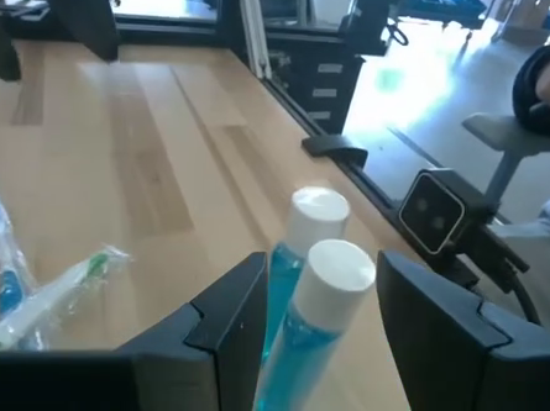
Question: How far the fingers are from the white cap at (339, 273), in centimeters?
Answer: The white cap at (339, 273) is 1.6 cm away.

